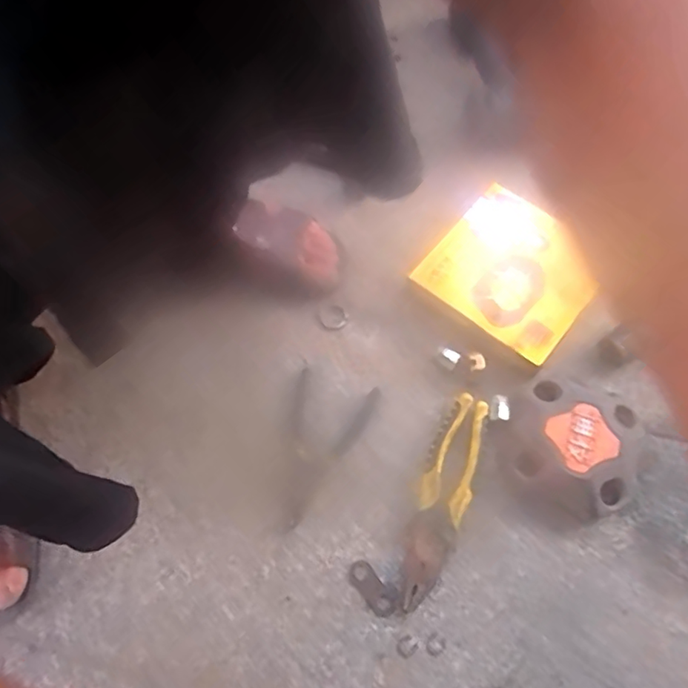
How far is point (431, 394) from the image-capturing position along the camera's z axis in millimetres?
518

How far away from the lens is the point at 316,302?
1.849 ft

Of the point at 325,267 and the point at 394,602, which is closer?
the point at 394,602

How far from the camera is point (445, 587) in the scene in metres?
0.460

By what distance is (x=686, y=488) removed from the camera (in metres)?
0.472

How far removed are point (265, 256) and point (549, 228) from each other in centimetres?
28.6

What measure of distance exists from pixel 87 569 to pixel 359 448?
255mm

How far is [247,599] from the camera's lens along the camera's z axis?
45.8cm

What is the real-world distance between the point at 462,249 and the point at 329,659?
1.280ft

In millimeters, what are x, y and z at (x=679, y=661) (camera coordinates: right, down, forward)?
(262, 248, 434)

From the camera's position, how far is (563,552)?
0.466 meters

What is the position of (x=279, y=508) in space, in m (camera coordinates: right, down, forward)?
(-0.056, 0.144, 0.483)

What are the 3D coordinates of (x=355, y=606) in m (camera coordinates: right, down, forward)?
(0.009, 0.217, 0.457)

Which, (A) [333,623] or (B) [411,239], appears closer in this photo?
(A) [333,623]

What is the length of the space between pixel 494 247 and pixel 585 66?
0.398 metres

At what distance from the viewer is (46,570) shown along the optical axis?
1.549ft

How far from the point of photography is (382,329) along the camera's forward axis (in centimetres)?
54.8

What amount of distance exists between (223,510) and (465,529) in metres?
0.210

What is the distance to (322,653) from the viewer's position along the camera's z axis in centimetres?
44.3

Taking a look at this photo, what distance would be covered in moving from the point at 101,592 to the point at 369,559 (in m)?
0.227

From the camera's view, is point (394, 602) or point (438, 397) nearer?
point (394, 602)
